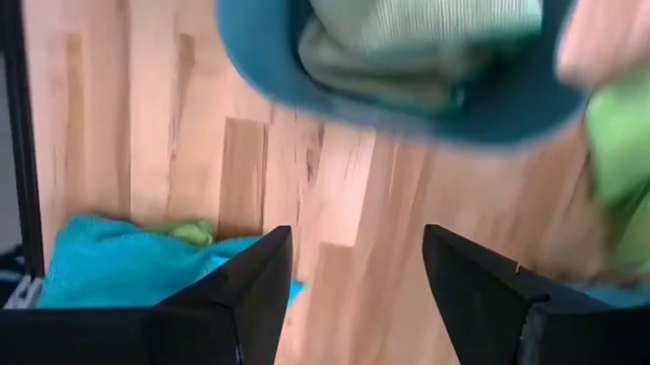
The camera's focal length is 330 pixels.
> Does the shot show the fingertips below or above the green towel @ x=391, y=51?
Below.
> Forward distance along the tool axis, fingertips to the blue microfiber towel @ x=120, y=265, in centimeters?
14.9 cm.
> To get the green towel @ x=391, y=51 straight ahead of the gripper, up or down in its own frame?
Up.
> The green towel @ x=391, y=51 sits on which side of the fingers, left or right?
Right.
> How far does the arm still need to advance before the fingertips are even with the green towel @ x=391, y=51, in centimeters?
14.0 cm.
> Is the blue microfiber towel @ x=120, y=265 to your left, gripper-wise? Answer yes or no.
Yes.
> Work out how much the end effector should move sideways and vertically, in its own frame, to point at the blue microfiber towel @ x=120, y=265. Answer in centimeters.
Left: 19.8 cm, then down: 11.5 cm.
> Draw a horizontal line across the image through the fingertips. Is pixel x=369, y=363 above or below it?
Below.
